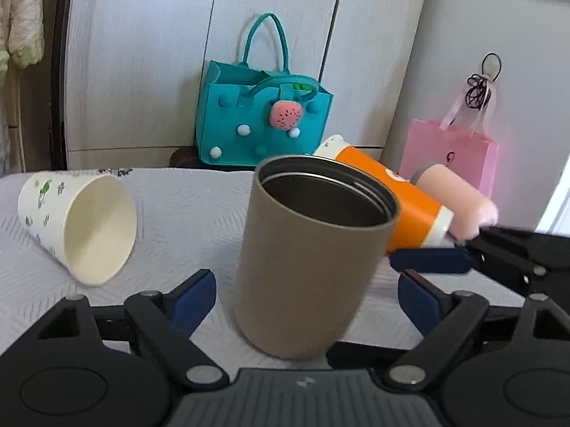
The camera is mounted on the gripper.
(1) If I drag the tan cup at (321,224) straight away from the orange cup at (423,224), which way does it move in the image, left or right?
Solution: left
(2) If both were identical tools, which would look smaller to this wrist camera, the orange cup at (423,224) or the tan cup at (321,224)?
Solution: the orange cup
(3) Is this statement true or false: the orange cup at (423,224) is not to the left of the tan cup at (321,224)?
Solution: true
